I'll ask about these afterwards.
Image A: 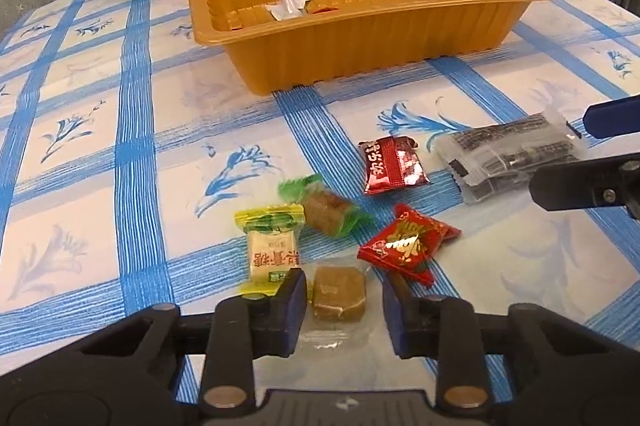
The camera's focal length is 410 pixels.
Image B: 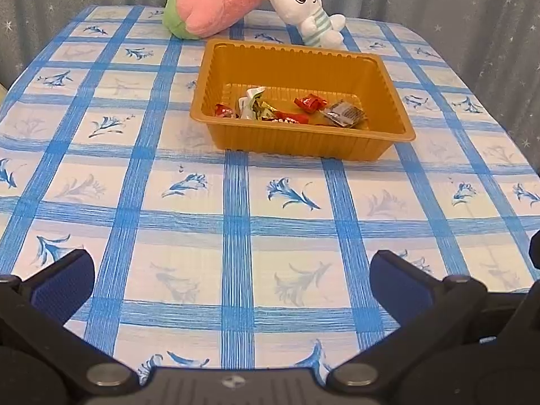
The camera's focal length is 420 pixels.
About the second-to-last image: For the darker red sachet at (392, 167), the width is 1.1 inches.
